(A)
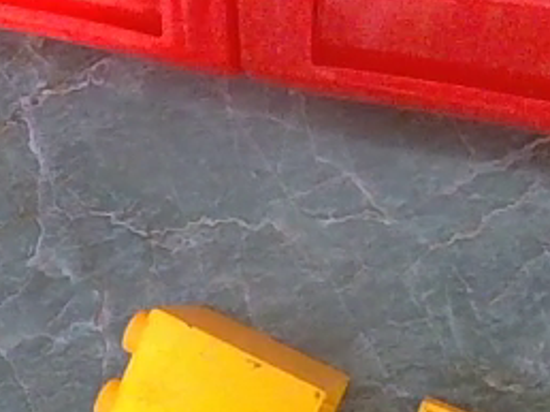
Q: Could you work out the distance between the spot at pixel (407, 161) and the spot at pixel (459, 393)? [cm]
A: 5.1
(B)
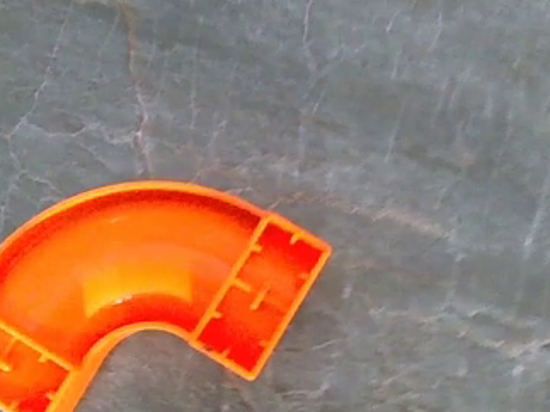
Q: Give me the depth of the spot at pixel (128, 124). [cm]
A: 16.0
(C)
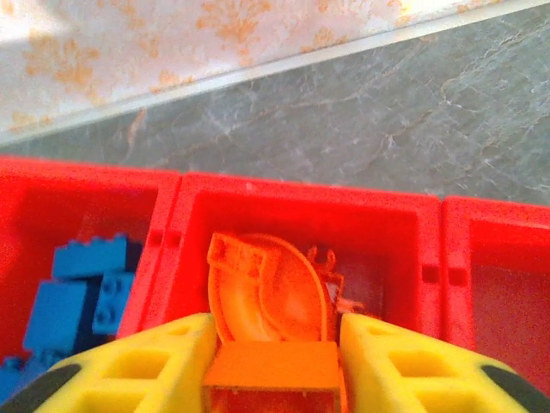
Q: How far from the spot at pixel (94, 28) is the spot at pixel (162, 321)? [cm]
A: 22.4
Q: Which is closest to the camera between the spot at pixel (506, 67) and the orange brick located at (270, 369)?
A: orange brick located at (270, 369)
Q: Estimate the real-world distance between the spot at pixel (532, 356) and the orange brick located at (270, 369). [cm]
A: 18.2
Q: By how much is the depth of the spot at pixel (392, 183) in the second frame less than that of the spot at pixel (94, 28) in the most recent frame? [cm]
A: 8.8
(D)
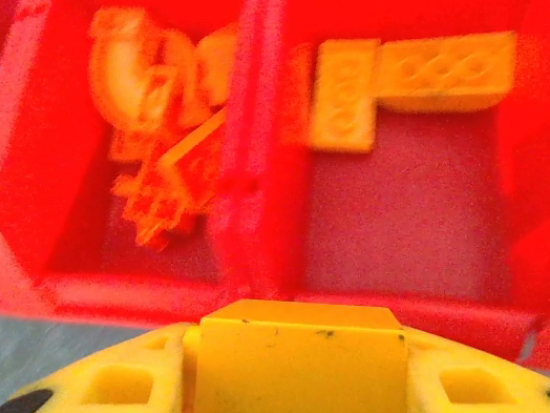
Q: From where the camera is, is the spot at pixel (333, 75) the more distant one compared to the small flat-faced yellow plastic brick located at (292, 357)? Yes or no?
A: Yes
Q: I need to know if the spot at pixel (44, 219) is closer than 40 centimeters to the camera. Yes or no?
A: Yes
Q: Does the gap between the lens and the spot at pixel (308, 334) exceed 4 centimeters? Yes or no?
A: Yes
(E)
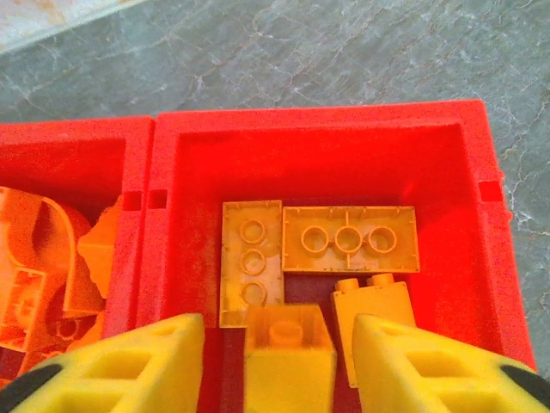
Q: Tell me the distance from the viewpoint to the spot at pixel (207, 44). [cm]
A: 23.3
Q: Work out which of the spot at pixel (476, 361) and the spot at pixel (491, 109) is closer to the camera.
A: spot at pixel (476, 361)
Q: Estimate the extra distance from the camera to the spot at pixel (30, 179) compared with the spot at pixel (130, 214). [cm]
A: 4.1
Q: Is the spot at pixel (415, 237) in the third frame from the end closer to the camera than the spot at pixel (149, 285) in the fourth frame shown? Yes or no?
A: Yes
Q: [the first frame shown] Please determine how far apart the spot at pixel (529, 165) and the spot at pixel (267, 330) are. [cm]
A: 6.7
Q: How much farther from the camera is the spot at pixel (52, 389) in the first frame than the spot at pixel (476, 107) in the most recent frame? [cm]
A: 8.9
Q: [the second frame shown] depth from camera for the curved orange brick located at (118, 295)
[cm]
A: 14.1
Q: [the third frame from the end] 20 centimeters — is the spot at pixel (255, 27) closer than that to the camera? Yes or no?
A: No
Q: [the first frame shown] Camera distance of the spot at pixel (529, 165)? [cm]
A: 18.5
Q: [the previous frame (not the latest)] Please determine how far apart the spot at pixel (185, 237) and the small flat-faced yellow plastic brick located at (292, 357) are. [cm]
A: 17.2
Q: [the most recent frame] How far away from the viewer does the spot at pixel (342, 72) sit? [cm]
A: 21.7
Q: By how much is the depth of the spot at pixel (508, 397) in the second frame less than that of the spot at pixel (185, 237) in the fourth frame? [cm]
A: 8.6
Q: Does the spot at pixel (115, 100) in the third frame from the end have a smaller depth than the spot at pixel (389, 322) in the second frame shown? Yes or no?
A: No
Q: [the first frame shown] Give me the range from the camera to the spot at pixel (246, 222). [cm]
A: 19.8
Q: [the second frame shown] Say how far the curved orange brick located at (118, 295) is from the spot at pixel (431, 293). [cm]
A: 7.1
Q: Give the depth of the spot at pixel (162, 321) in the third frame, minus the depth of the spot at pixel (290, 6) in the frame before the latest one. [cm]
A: -3.2
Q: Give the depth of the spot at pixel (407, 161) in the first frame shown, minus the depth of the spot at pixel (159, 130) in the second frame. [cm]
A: 3.1
